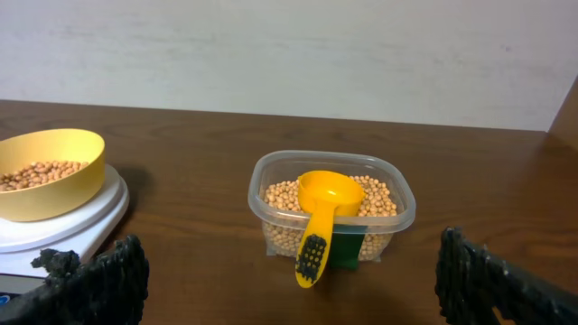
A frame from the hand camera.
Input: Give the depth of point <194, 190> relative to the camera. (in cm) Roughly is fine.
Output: About 39 cm.
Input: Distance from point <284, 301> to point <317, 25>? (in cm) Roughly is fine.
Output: About 46 cm.
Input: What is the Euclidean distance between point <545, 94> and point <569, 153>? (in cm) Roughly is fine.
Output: About 13 cm.
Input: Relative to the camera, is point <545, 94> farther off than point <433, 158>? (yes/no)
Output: Yes.
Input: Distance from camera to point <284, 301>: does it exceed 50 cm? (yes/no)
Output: No.
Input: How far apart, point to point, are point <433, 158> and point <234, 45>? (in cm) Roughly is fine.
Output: About 41 cm.
